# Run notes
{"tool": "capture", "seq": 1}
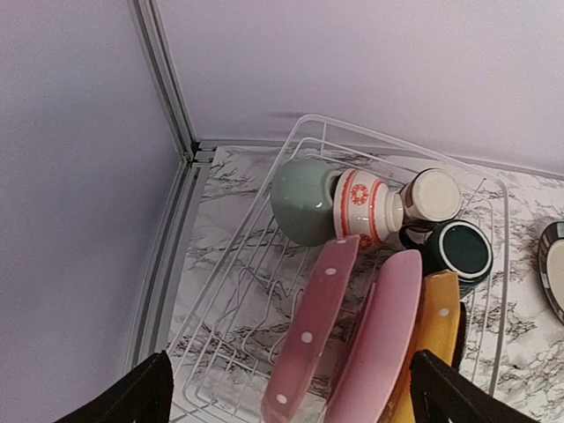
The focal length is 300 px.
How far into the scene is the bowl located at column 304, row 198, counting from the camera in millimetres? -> 346
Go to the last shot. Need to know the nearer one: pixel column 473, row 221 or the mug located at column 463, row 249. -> mug located at column 463, row 249
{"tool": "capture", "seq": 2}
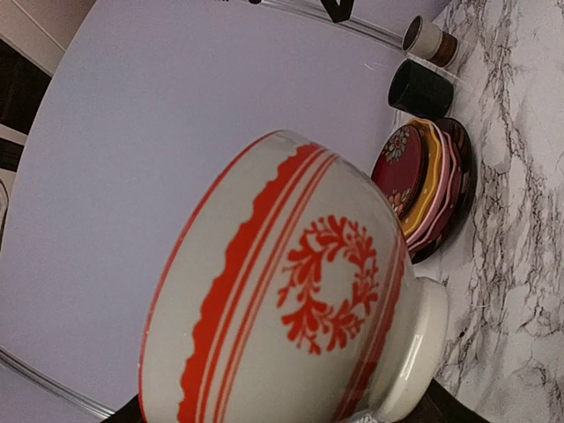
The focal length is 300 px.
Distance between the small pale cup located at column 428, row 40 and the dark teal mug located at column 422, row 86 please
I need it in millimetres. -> 103
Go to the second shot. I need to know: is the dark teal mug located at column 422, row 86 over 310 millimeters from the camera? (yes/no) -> Yes.
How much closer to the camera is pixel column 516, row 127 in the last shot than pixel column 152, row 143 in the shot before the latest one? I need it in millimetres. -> 192
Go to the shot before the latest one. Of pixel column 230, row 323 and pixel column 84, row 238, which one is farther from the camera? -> pixel column 230, row 323
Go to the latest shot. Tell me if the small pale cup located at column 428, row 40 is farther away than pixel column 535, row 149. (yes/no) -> Yes.
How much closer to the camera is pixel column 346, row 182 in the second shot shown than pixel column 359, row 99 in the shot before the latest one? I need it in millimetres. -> 382
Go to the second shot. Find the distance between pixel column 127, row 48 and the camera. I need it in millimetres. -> 634
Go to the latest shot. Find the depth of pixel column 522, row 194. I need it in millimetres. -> 233
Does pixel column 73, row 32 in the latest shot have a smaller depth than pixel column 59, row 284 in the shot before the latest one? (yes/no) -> No.
